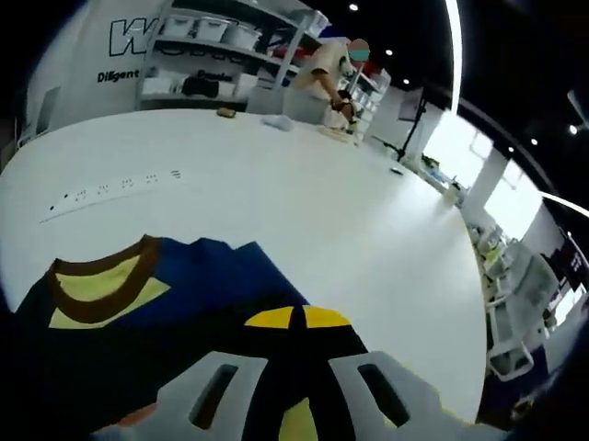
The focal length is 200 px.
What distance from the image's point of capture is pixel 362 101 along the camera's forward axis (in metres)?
3.235

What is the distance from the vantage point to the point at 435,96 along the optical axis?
3407 millimetres

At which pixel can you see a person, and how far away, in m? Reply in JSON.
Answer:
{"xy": [329, 78], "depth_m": 1.009}

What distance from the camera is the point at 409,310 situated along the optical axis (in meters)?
0.201

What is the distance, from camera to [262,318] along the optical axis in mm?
88

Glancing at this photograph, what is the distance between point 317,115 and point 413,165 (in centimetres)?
214.7

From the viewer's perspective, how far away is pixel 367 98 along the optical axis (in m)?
3.269

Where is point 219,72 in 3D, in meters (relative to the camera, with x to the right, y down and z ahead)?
(-0.998, -1.868, 1.782)

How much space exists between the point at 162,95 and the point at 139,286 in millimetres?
1815

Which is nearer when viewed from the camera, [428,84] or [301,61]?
[301,61]

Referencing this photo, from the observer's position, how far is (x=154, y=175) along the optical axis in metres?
0.234

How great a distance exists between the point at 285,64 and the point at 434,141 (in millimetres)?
4536

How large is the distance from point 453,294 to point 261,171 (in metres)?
0.439

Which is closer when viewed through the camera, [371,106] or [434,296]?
[434,296]

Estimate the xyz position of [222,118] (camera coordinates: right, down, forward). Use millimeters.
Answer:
(-286, -380, 622)

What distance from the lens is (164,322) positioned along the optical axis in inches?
4.08

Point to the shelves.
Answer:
[221, 46]

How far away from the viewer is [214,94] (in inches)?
57.56

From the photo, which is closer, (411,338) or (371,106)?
(411,338)

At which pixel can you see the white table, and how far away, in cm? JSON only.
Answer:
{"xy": [304, 203], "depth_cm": 31.9}
